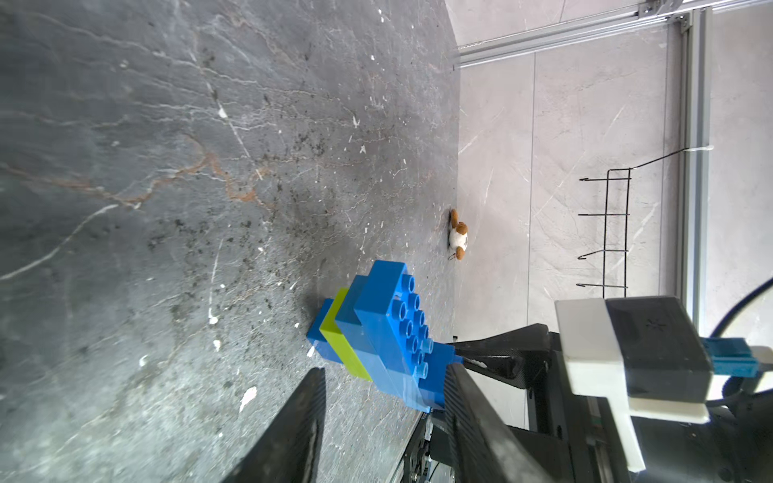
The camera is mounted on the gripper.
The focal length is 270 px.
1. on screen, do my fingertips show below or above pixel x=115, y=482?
above
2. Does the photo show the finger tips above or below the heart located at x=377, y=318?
below
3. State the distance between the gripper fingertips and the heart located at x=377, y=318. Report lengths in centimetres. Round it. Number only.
4
